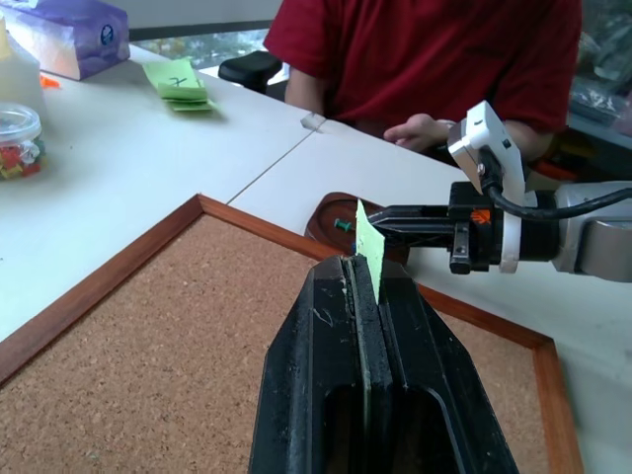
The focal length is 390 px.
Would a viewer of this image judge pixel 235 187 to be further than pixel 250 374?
Yes

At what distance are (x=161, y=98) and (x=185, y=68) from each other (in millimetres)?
68

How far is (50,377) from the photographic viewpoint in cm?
17.3

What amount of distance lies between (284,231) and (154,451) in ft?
0.55

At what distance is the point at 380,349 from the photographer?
0.205 ft

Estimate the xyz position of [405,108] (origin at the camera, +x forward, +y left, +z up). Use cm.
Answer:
(74.8, -17.2, 25.2)

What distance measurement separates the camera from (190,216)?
29.0cm

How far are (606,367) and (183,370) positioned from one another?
0.31m

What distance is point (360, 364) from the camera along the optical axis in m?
0.06

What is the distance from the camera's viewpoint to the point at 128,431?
6.52 inches

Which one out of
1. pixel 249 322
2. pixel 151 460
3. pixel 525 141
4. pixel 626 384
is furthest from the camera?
pixel 525 141

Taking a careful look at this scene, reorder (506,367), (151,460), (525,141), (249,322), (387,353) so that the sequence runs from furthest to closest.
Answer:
(525,141) → (506,367) → (249,322) → (151,460) → (387,353)

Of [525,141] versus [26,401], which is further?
[525,141]

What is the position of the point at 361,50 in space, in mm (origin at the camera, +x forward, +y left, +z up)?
(716, -85, 348)

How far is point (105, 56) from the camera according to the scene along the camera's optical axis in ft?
1.67

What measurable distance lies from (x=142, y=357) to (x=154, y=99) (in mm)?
390

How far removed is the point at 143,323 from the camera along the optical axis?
208 mm

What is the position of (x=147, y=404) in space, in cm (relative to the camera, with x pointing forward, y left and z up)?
(17.6, 7.6, -7.5)

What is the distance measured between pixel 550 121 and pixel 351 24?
1.401 feet

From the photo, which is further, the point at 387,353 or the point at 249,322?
the point at 249,322

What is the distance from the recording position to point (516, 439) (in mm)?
218

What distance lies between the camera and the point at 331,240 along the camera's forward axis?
299 millimetres

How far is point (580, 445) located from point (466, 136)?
0.661 ft
